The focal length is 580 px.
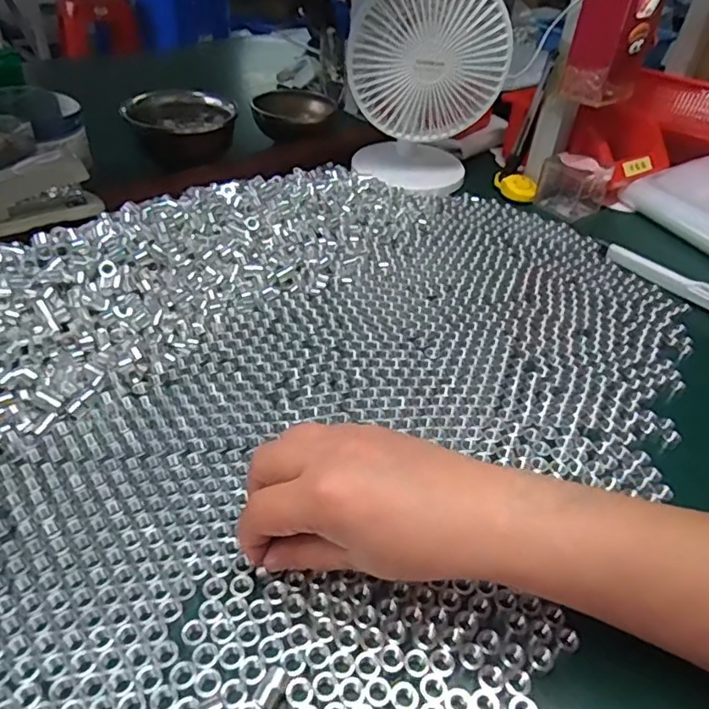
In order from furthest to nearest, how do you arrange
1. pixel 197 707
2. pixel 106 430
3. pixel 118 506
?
pixel 106 430
pixel 118 506
pixel 197 707

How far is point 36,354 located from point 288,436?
21.1 cm

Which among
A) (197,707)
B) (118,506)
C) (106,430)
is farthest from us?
(106,430)

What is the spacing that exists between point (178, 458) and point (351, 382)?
0.13 meters

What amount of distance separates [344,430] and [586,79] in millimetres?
478

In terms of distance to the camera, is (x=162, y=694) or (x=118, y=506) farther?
(x=118, y=506)

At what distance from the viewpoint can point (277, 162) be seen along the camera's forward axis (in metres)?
0.75

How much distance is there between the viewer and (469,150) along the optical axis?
0.75m

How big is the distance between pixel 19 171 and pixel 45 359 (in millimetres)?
205

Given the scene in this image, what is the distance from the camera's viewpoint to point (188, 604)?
0.29 m

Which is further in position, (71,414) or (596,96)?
(596,96)

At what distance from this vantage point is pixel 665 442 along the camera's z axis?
38.9 centimetres

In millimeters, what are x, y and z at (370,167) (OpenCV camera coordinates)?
(19, -222, 684)

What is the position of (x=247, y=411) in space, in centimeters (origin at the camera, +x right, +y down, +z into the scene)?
(-7.2, 3.8, 38.7)

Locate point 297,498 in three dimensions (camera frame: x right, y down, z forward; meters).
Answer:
(-0.026, 0.065, 0.261)

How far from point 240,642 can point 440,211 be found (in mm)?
477

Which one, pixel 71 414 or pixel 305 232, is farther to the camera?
pixel 305 232

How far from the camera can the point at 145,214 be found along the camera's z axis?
0.48m

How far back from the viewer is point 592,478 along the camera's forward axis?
0.36 metres

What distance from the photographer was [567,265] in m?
0.55

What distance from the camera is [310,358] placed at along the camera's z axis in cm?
43.3

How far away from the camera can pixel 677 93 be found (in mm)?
692

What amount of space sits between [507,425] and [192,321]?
24.7cm
